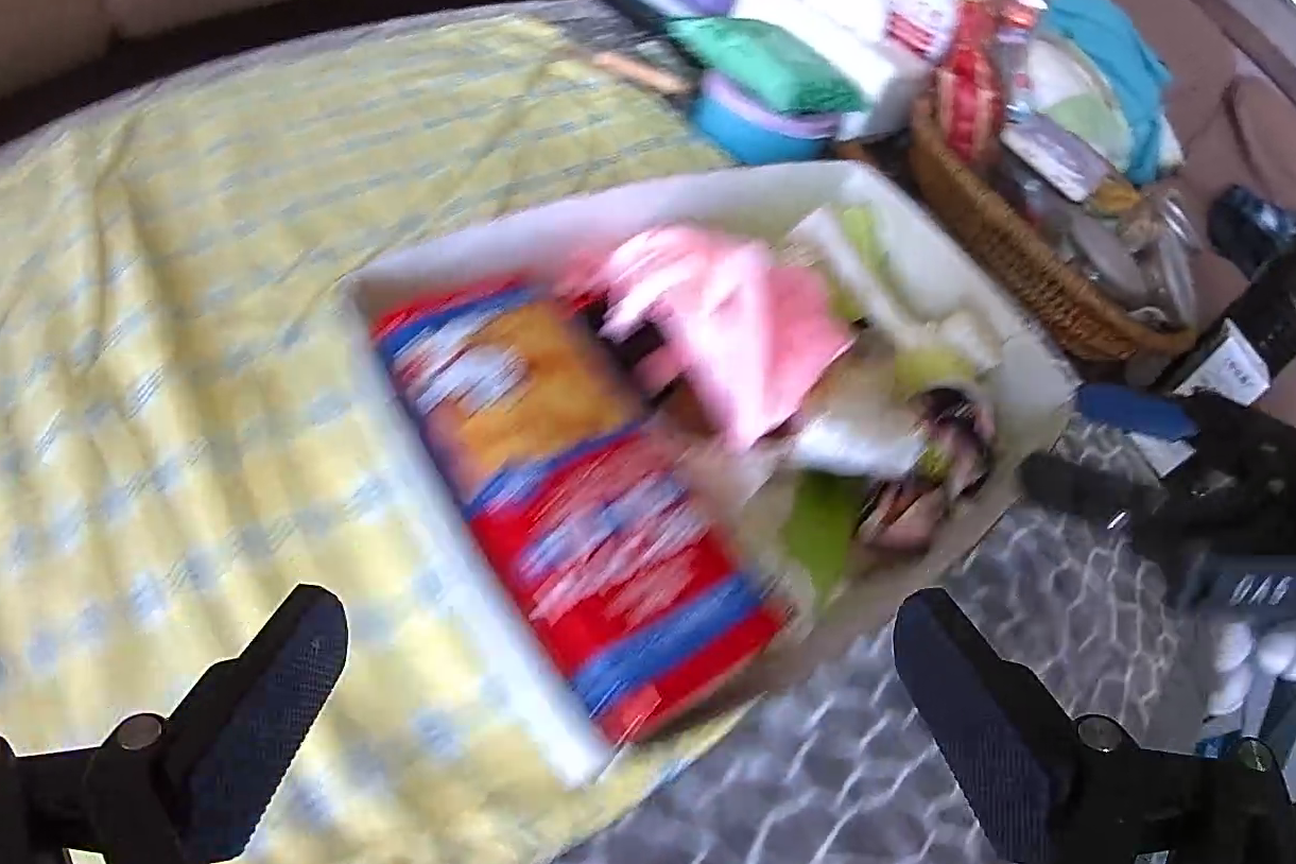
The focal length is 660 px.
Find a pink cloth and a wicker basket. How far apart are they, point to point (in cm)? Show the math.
Pink cloth: pixel (749, 329), depth ≈ 23.9 cm
Wicker basket: pixel (1091, 329), depth ≈ 39.8 cm
Gap in the image plane ≈ 30.9 cm
Depth gap = 39.8 − 23.9 = 15.9 cm
Total distance = √(gap in the image plane² + depth gap²) = √(30.9² + 15.9²) = 34.8 cm
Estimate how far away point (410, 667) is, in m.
0.22
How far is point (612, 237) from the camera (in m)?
0.30
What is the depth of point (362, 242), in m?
0.33
